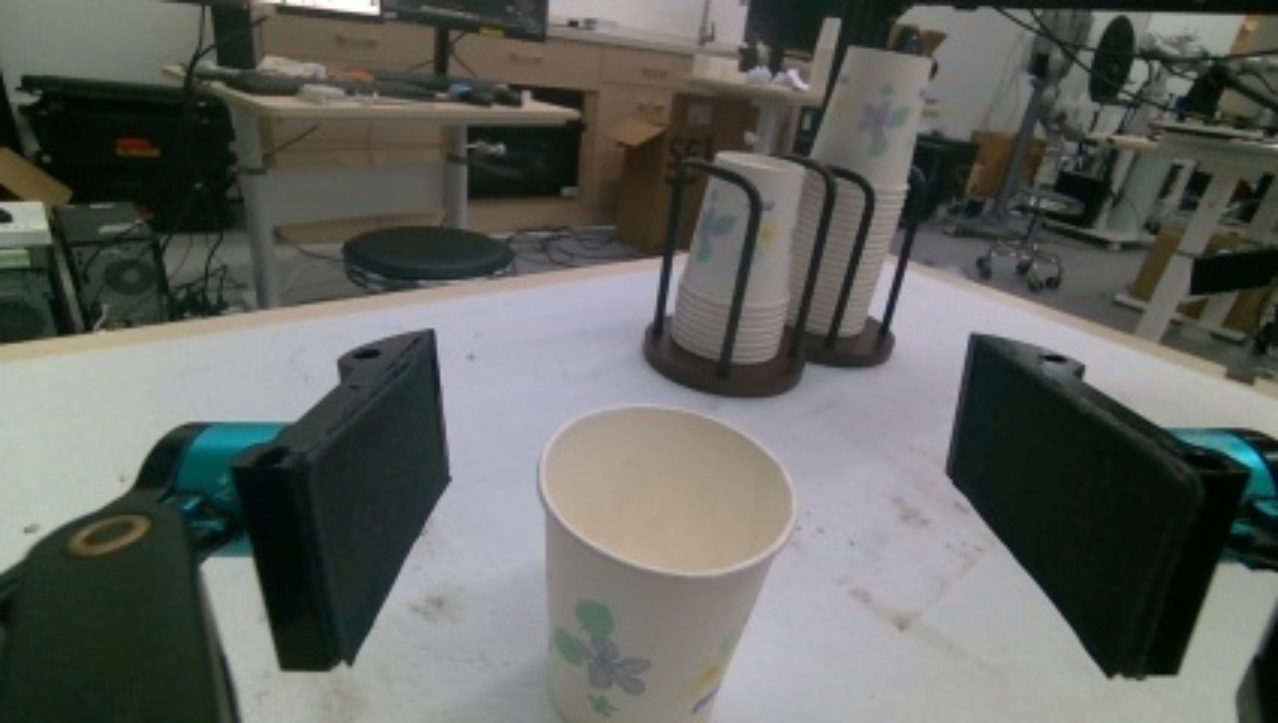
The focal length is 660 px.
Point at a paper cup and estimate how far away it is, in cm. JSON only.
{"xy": [667, 495], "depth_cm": 19.9}
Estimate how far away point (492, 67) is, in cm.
242.2
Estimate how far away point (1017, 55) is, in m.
4.272
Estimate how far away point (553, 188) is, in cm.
286.3
